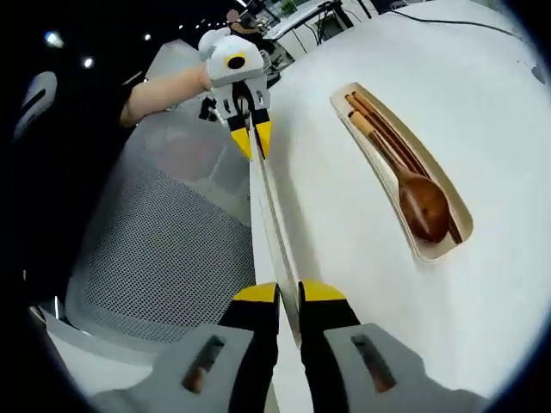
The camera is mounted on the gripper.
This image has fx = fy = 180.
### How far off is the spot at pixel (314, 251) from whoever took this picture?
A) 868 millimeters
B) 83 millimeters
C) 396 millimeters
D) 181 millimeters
D)

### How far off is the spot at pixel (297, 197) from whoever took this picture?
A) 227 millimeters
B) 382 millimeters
A)

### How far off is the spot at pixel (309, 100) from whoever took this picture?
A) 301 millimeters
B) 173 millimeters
A)

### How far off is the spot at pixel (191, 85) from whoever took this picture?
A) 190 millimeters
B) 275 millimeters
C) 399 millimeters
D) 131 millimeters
B)

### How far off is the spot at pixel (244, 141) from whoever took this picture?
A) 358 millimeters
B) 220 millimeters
B)

